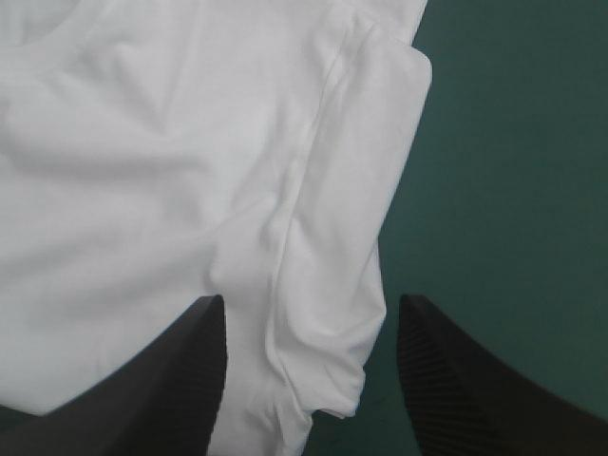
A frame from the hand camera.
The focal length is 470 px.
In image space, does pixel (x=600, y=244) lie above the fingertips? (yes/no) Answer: yes
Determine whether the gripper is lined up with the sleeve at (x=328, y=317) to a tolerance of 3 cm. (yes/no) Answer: no
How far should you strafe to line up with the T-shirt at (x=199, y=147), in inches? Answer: left by 2.6 in
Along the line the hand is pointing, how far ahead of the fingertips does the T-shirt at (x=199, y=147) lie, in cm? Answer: approximately 17.8 cm
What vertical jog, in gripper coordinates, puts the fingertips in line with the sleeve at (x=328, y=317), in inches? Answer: down by 3.0 in
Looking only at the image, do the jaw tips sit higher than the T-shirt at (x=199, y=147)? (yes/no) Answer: no
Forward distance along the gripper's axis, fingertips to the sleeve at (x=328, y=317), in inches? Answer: approximately 4.7 in
